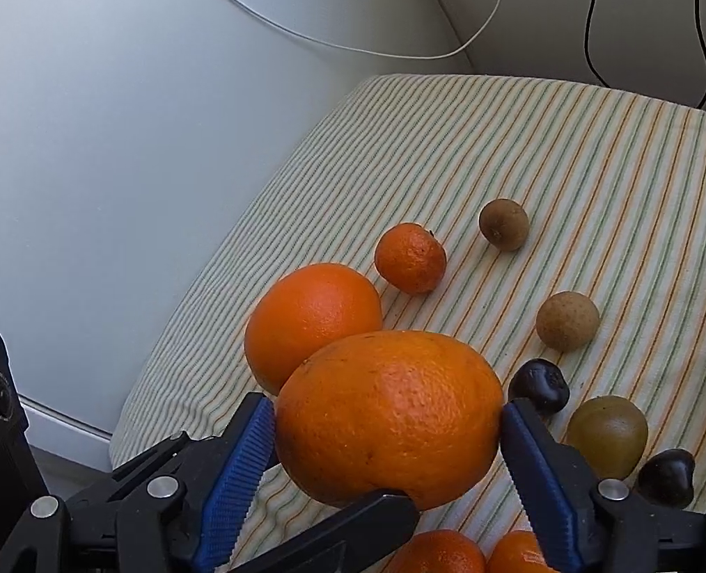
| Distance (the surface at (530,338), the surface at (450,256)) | 7.2 centimeters |
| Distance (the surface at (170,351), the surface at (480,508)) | 29.4 centimeters |
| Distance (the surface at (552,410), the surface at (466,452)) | 7.6 centimeters |
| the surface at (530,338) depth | 18.8 centimeters |
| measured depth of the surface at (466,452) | 10.0 centimeters |
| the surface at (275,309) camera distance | 20.9 centimeters |
